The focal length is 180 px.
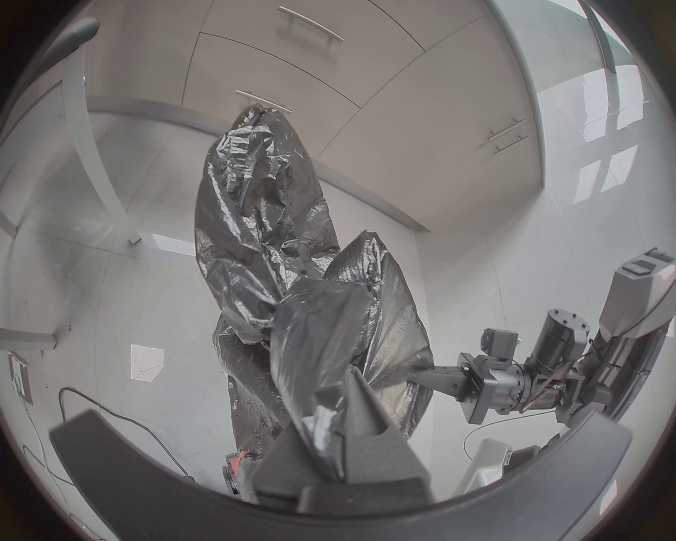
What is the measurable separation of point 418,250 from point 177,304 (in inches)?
45.12

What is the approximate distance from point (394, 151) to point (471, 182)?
38.0 centimetres

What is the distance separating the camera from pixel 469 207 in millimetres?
763

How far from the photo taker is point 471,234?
802 millimetres

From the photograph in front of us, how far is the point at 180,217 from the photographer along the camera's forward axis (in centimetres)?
36.0

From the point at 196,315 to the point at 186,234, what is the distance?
20.0 centimetres

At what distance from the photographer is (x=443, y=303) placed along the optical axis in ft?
2.880

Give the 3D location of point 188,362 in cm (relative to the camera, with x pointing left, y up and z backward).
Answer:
(31.9, -19.6, -29.5)

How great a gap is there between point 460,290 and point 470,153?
0.630 m

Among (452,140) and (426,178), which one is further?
(426,178)

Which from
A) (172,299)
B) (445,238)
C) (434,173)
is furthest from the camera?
(445,238)

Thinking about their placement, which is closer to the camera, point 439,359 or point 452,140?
point 452,140

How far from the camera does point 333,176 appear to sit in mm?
692

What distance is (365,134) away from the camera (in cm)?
46.6

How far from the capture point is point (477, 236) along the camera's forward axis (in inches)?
30.48

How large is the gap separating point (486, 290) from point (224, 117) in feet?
3.934

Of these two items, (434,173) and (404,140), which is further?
(434,173)

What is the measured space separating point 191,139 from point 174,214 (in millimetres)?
289

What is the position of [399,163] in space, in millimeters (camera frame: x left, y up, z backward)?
(-217, 378, -567)

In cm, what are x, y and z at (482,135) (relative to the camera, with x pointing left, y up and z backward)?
(-46.7, 43.7, -40.1)

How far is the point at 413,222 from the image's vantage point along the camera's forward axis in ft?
3.285

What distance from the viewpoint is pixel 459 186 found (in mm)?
641

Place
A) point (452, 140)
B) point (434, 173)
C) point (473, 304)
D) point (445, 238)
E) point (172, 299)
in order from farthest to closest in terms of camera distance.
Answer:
point (445, 238)
point (473, 304)
point (434, 173)
point (452, 140)
point (172, 299)
